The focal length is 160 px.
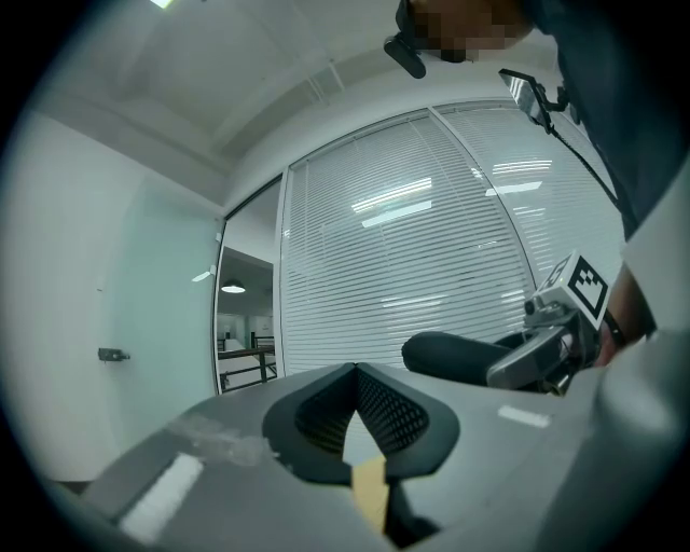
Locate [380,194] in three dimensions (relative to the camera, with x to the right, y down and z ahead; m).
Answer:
(0.151, -0.399, 0.732)

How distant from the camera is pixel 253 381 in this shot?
1.521 metres

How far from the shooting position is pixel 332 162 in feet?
3.031

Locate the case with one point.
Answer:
(454, 354)

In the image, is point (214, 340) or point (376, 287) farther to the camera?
point (214, 340)

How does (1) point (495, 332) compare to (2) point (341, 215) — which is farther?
(2) point (341, 215)

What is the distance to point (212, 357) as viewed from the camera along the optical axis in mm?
1042

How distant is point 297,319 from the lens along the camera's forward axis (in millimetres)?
748

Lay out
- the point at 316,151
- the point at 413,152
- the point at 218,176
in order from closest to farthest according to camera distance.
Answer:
the point at 413,152 → the point at 316,151 → the point at 218,176

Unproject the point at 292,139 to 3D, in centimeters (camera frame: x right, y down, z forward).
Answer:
(-49.8, -122.3, 115.2)

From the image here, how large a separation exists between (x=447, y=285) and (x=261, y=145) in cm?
229.8

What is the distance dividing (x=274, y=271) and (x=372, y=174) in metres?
0.745

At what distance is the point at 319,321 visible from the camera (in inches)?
27.65

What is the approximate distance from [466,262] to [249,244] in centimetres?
217.9

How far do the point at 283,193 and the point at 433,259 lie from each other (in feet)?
3.321

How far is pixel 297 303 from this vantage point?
0.769m

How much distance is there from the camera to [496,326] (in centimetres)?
43.7

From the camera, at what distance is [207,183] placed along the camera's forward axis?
1308 mm
